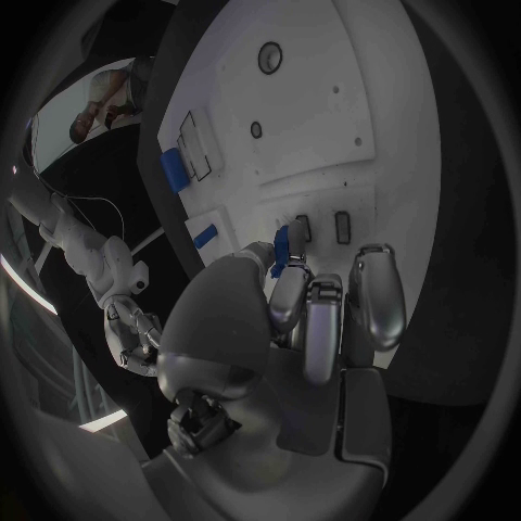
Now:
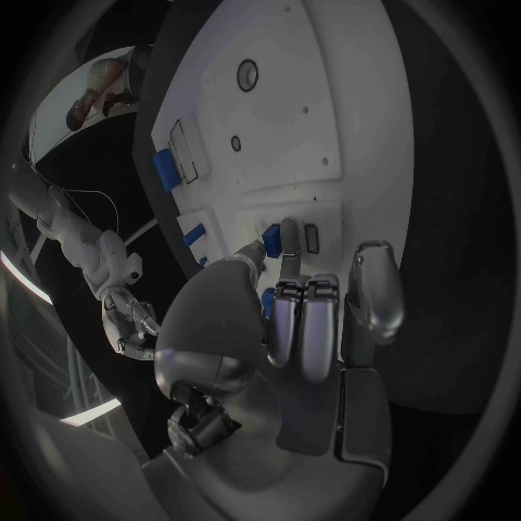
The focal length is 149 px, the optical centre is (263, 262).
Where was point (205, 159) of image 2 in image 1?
[218, 152]
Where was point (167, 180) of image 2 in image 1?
[175, 181]
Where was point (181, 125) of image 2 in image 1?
[193, 117]
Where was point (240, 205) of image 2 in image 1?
[258, 200]
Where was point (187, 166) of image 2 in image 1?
[198, 162]
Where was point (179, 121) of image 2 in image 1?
[191, 112]
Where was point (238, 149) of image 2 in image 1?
[258, 135]
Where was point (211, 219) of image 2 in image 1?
[223, 219]
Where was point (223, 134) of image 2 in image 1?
[240, 123]
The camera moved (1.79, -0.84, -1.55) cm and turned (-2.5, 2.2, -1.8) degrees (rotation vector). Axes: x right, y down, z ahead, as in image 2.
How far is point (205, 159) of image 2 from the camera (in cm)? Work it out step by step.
In image 1: (218, 152)
Lens distortion: too large to triangulate
Depth by eye ≈ 16.8 cm
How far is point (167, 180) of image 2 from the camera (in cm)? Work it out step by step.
In image 1: (175, 181)
Lens distortion: too large to triangulate
Depth by eye ≈ 21.7 cm
